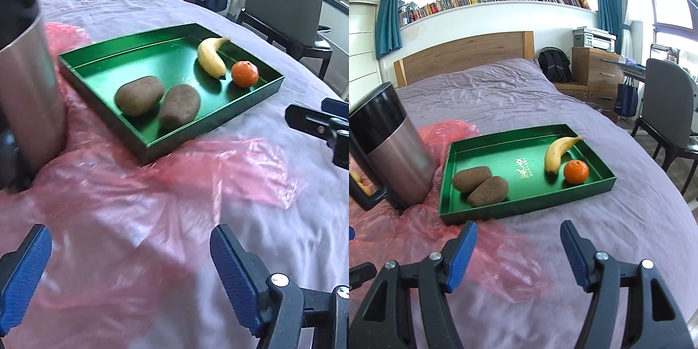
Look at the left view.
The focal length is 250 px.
Input: Which one's nearer, pixel (x=213, y=90) or the pink plastic sheet near (x=127, y=212)? Answer in a sentence.
Output: It looks like the pink plastic sheet near (x=127, y=212) is nearer.
Input: I'd like the distance from the camera to pixel (x=131, y=337). A rough figure will do. Answer in a sentence.
Output: That's 163 mm.
Input: Can you tell how much farther the camera is from pixel (x=317, y=101) than from pixel (x=296, y=123)? A rough figure will do. Answer in a sentence.
Output: Pixel (x=317, y=101) is farther by 222 mm.
Input: For pixel (x=184, y=131) and pixel (x=330, y=52), which is farther from the camera? Tell me briefly.
Output: Pixel (x=330, y=52), by depth.
Input: What is the distance between the camera and pixel (x=10, y=88)? A rough figure will do. Tell me briefly.
Output: Somewhere near 151 mm.
Input: What is the distance between pixel (x=213, y=90) and the pink plastic sheet near (x=127, y=212), measured point to point? A rough figure will do. Tell me briefly.
Output: About 233 mm, straight-line.
